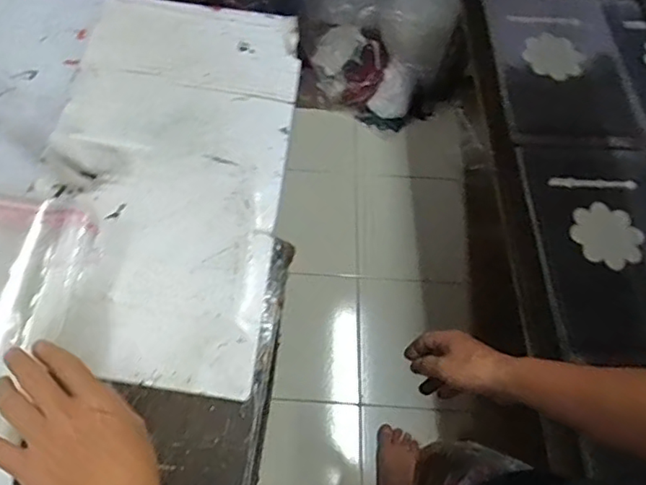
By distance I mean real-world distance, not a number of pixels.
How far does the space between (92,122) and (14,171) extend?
9.9 cm

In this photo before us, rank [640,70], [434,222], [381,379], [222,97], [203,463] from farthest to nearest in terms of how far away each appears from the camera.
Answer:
[434,222] → [381,379] → [640,70] → [222,97] → [203,463]

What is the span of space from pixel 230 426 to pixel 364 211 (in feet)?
3.428

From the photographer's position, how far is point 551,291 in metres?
0.973

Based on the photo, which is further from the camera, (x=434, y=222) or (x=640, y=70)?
(x=434, y=222)

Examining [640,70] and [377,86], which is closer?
[640,70]

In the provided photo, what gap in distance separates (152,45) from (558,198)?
74.8 cm

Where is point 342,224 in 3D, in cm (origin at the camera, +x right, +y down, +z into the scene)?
(4.7, -4.9, 147.3)

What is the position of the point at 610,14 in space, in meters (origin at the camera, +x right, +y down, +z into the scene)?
(0.609, -0.489, 1.214)

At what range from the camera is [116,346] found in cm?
52.1

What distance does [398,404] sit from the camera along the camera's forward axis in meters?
1.335

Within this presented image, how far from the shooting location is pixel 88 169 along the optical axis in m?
0.583

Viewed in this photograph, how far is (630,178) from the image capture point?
1.063 m

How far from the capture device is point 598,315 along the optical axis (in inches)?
38.15

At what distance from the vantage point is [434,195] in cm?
156.6

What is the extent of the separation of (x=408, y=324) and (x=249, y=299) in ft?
3.091

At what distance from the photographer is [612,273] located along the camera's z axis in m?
0.990

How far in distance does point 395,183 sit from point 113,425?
1.242 metres

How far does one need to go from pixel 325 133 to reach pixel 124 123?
3.220 feet

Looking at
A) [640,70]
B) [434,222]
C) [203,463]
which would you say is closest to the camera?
[203,463]

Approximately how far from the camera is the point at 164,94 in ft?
2.074

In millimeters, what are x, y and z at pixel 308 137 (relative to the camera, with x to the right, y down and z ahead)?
(-42, -291, 1523)

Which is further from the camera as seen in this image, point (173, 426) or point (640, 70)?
point (640, 70)
